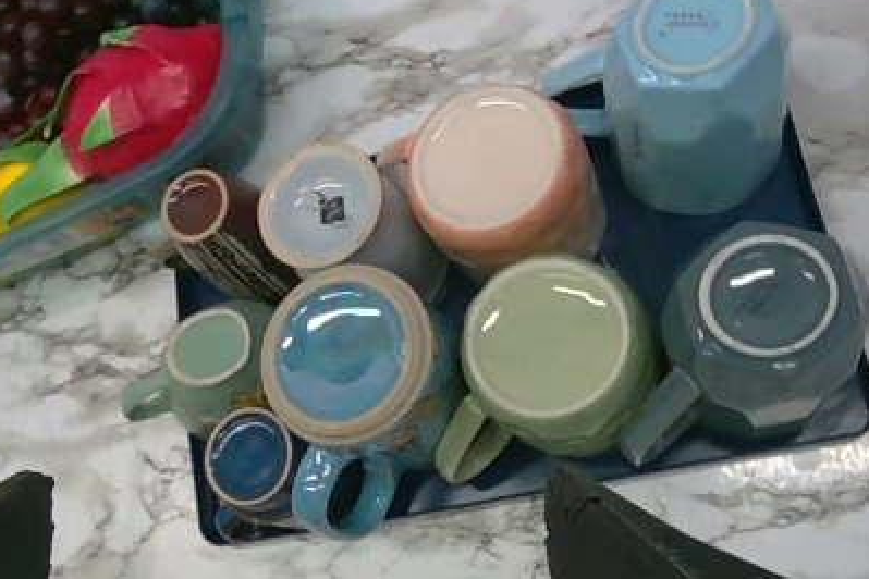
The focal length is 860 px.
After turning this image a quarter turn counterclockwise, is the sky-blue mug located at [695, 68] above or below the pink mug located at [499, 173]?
above
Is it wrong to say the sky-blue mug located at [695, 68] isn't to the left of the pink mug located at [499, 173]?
no
